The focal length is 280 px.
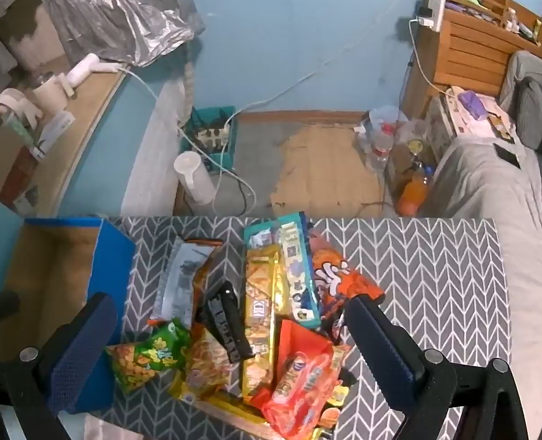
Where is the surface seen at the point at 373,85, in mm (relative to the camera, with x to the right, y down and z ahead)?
(556, -692, 1270)

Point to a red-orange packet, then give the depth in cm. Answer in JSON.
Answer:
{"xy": [298, 382], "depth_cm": 31.2}

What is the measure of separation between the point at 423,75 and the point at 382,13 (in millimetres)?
328

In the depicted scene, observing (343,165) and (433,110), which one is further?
(343,165)

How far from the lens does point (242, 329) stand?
0.342 meters

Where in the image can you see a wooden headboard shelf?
(470, 48)

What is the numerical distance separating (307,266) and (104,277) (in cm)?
29.9

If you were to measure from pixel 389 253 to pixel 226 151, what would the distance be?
106.8 cm

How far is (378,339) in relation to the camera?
86mm

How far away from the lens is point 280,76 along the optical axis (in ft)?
4.152

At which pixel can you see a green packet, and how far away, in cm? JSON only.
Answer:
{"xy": [154, 355], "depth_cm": 33.1}

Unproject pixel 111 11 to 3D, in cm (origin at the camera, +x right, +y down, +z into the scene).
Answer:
(-49.6, -70.2, 61.7)

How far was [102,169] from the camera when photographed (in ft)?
2.380

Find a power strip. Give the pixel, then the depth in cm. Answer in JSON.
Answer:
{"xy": [215, 136], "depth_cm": 139.2}

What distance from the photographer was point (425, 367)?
66 millimetres

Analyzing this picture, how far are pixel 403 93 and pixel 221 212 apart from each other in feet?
3.820

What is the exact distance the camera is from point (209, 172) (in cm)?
132.6

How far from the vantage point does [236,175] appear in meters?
1.379

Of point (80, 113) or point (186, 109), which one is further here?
point (186, 109)

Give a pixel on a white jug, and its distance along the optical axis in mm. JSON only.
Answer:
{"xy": [194, 179], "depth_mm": 1118}

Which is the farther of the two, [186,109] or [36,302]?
[186,109]

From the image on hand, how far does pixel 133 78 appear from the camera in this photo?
0.858m
